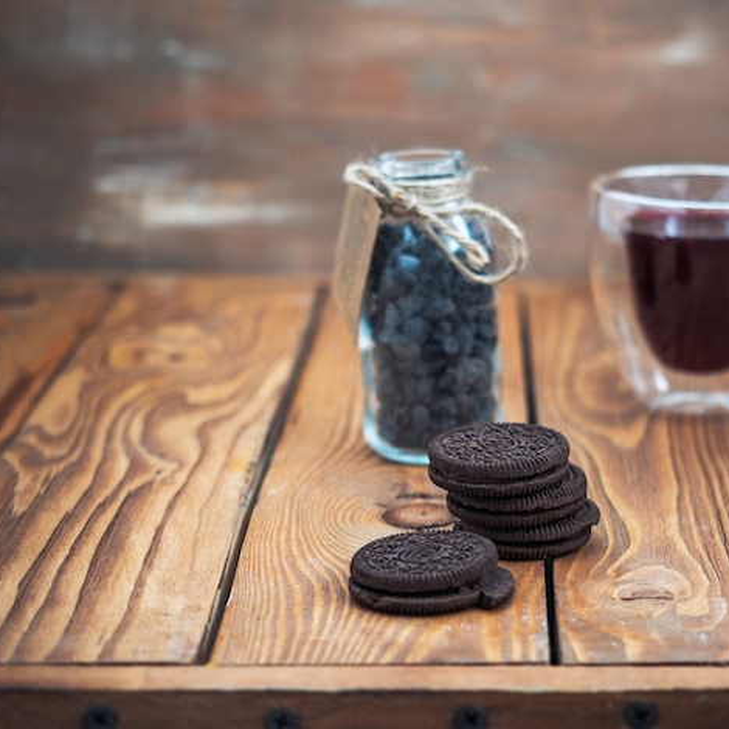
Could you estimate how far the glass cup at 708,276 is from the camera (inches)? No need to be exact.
34in
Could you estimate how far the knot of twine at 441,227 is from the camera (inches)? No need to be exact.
31in
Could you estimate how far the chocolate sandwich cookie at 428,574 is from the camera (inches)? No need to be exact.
27in
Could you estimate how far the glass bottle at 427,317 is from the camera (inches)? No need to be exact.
32in
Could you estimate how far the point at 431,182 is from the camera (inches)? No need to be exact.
31in
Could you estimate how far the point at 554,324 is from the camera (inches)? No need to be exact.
40in
